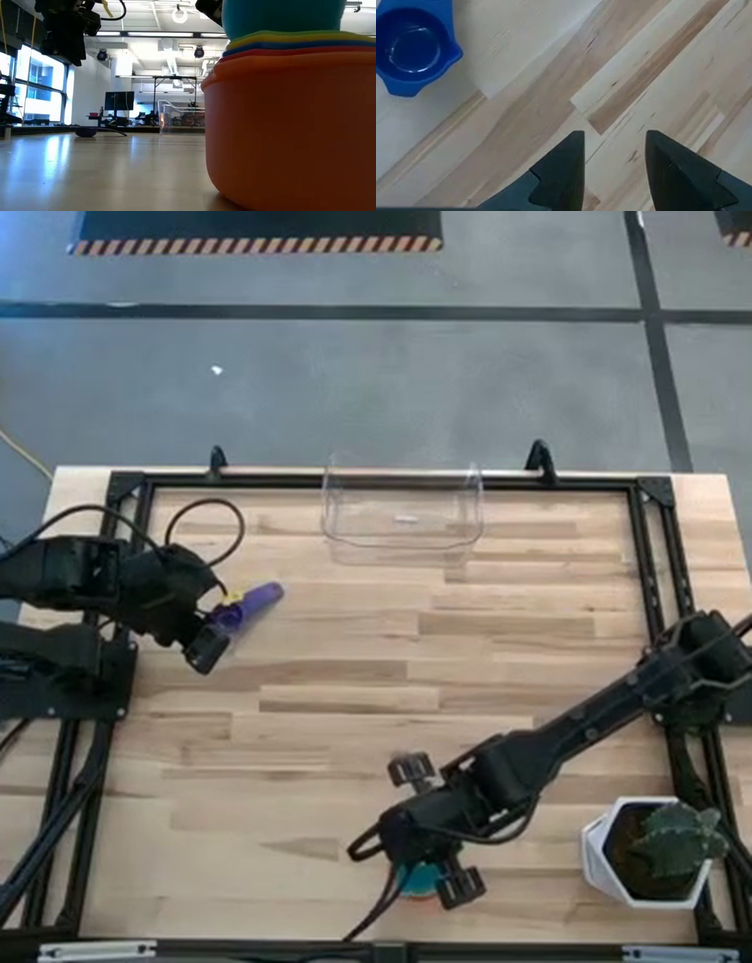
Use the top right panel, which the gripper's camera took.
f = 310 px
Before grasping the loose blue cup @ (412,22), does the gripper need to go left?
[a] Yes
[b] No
a

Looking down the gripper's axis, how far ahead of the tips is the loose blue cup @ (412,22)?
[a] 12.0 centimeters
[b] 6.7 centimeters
a

